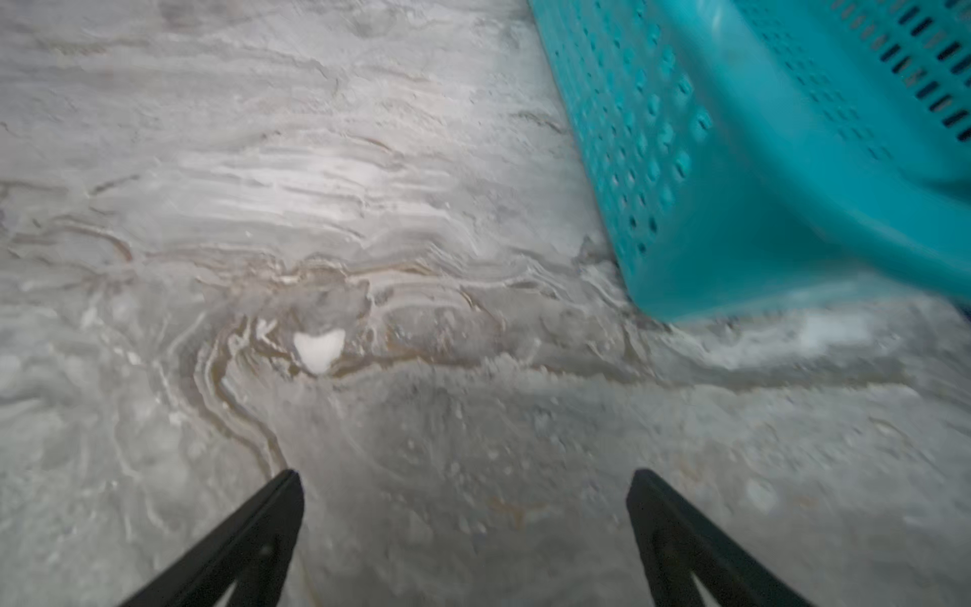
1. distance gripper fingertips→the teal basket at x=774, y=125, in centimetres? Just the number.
9.8
